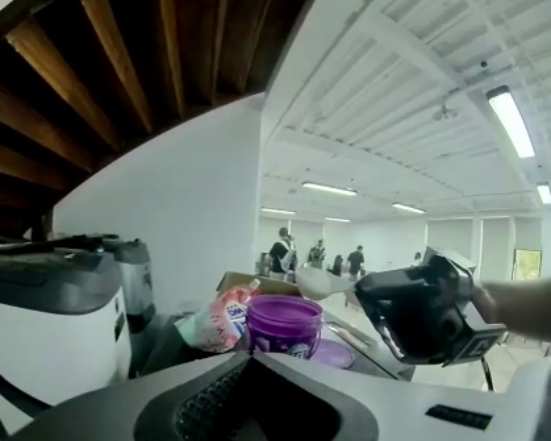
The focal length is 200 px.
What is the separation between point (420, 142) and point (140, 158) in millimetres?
3197

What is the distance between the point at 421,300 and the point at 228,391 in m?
0.23

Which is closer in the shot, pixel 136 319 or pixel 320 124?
pixel 136 319

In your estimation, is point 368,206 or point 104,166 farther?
point 368,206

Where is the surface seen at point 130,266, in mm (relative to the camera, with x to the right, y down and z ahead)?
(-780, 229, 887)

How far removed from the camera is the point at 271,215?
17.167ft

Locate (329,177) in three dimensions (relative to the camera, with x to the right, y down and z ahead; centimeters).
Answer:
(105.6, -86.0, 392.4)

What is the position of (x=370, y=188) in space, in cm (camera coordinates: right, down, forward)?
(206.5, -72.3, 427.1)

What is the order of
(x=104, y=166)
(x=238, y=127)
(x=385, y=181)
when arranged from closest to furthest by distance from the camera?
(x=104, y=166)
(x=238, y=127)
(x=385, y=181)

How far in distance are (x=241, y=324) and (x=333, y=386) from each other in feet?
1.66

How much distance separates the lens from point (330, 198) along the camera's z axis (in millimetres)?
4735

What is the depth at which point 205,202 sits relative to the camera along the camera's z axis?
1551 mm

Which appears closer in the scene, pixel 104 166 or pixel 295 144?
pixel 104 166

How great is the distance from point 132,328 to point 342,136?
298.9 cm

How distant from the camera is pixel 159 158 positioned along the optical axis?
1417 mm

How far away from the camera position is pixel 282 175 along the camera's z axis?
13.430ft

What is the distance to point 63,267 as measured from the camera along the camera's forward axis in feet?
0.96

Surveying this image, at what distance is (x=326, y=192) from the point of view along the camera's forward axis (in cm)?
451.3

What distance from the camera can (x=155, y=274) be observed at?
1.35 m

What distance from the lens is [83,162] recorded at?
1049 mm

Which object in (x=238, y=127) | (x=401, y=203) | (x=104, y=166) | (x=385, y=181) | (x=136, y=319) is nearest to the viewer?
(x=136, y=319)

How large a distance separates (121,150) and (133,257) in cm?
92.3

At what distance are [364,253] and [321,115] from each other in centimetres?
432.9
